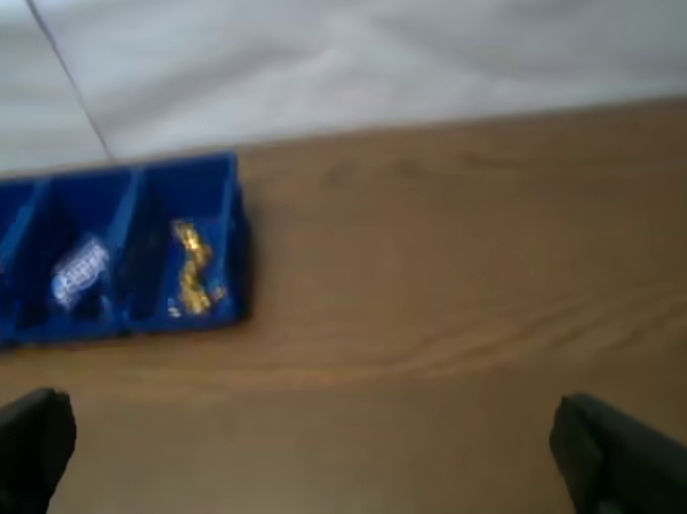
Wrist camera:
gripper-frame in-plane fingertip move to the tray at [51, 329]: left: 23 cm; down: 21 cm
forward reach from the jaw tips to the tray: 27 cm
